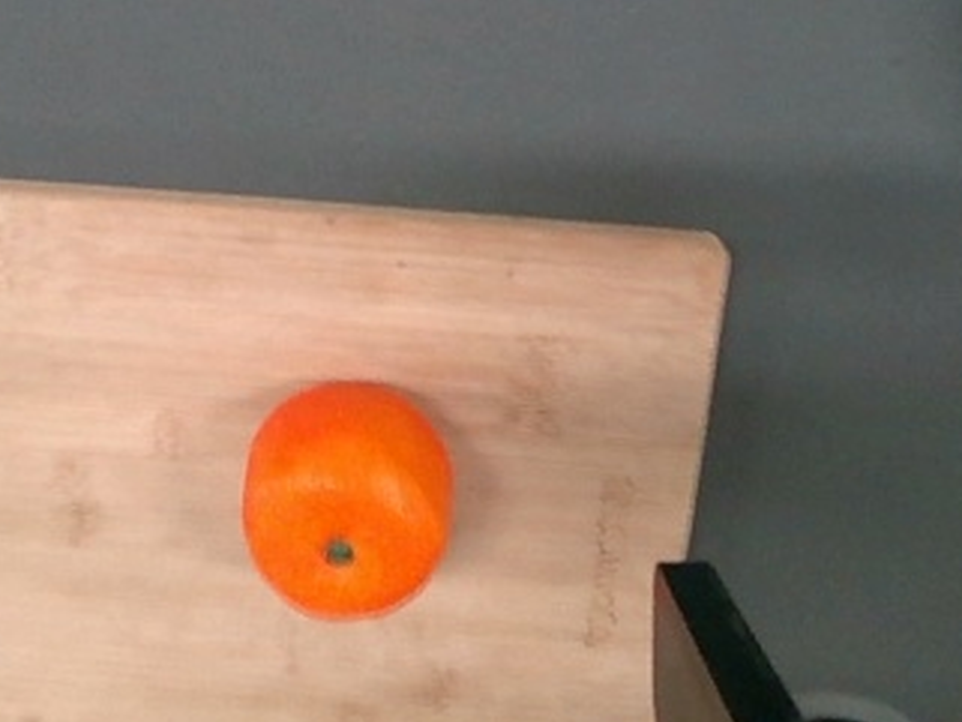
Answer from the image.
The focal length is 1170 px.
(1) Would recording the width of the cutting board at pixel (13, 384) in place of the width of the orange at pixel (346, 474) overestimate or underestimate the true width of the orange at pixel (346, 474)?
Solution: overestimate
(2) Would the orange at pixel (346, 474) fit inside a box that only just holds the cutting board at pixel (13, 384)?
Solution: yes
